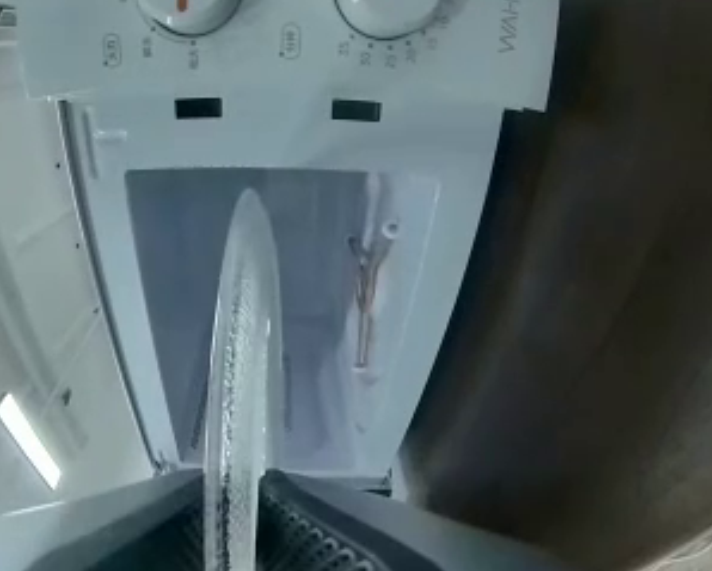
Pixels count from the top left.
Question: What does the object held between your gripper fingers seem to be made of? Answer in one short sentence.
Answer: It seems to be made of clear glass.

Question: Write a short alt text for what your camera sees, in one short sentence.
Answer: A robot gripper holds a clear plate edge-on in front of an open white microwave.

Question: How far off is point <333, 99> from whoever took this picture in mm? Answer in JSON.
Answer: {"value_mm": 175}

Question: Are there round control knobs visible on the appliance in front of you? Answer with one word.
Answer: Yes

